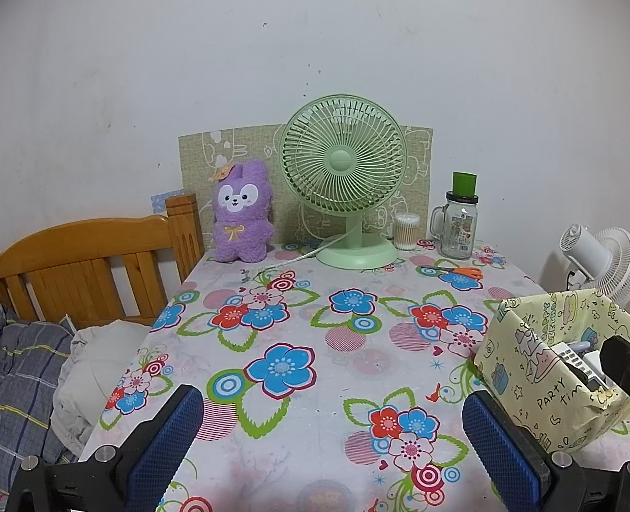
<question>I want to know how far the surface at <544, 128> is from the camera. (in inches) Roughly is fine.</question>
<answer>26 in.</answer>
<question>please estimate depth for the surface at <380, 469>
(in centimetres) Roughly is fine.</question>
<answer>22 cm.</answer>
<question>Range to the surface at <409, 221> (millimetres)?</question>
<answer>673 mm.</answer>
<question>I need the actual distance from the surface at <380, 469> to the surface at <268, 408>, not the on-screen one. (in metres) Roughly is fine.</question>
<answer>0.13 m.</answer>
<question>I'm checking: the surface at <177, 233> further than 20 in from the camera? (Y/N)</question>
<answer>Y.</answer>
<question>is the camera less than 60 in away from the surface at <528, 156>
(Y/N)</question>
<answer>Y.</answer>
